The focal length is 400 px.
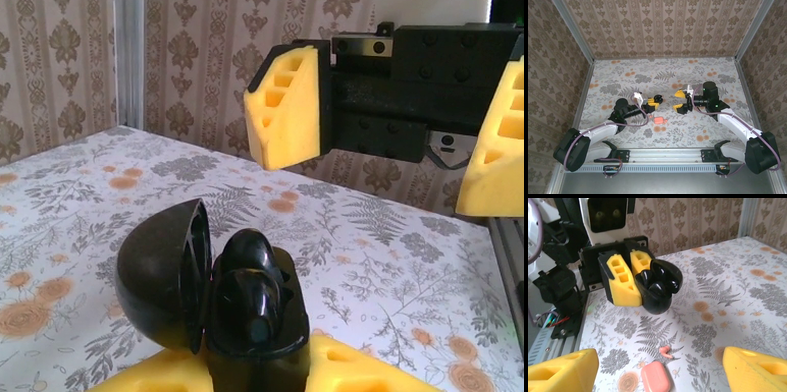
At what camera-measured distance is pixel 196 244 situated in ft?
0.29

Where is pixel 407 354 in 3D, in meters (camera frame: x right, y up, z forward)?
(0.136, -0.148, 0.367)

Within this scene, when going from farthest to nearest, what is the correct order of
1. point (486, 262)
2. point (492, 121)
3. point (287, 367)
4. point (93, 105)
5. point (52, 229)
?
point (93, 105) > point (486, 262) > point (52, 229) > point (492, 121) > point (287, 367)

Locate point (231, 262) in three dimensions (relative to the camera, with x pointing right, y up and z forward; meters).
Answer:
(-0.007, -0.015, 0.085)

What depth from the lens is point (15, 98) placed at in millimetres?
619

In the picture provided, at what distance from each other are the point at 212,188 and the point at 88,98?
0.35 m

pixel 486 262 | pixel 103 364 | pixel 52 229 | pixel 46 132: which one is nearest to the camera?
pixel 103 364

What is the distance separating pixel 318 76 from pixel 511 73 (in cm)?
8.1

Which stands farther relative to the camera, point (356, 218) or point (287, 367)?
point (356, 218)

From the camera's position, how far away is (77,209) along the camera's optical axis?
0.51 metres

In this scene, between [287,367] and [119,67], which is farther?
[119,67]

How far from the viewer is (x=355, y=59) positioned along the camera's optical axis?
21.7 cm

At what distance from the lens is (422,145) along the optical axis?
20.9 centimetres

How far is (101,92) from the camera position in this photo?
2.597 feet

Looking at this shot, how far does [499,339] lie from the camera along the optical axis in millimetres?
402

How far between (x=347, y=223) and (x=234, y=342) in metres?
0.53

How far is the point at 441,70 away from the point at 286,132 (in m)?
0.08

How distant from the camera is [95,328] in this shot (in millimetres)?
338

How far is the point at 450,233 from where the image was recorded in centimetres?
59.6

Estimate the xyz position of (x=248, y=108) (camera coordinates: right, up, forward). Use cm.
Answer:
(-0.6, 4.0, 18.2)

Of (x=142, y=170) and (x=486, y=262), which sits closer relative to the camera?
(x=486, y=262)

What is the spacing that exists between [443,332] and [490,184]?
1.068 feet

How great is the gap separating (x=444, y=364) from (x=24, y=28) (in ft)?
2.34
